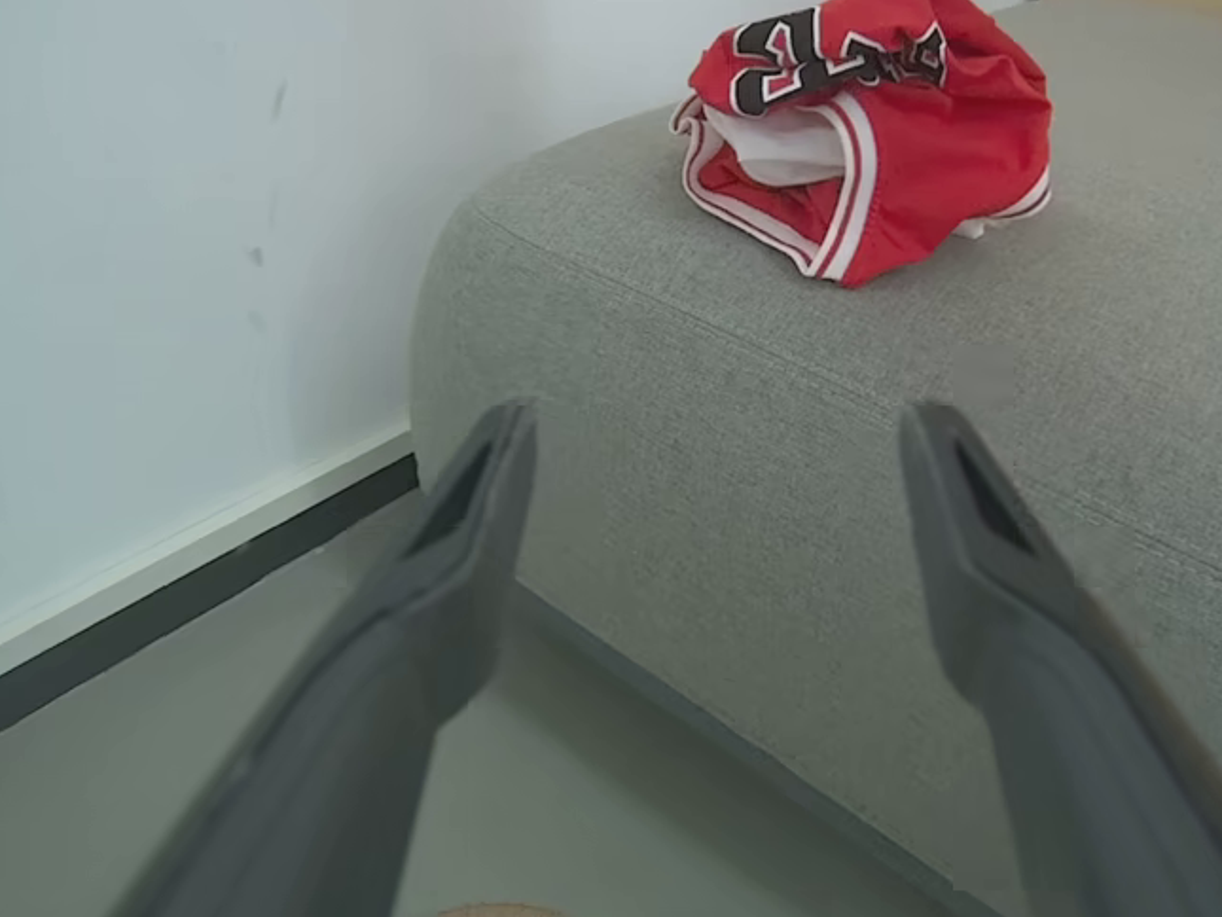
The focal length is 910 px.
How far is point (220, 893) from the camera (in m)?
0.057
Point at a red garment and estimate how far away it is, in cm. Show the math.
Position in the image: (857, 125)
Edge pixels: (822, 6), (907, 261)
Span in pixels = √((907 - 822)² + (261 - 6)²) = 269 px
Actual span ≈ 12.4 cm
Depth = focal length × actual span / span in pixels = 910 × 12.4 / 269 = 41.9 cm
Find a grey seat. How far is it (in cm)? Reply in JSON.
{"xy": [1186, 338], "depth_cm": 42.6}
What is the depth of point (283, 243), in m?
0.578
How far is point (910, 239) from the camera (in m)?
0.435
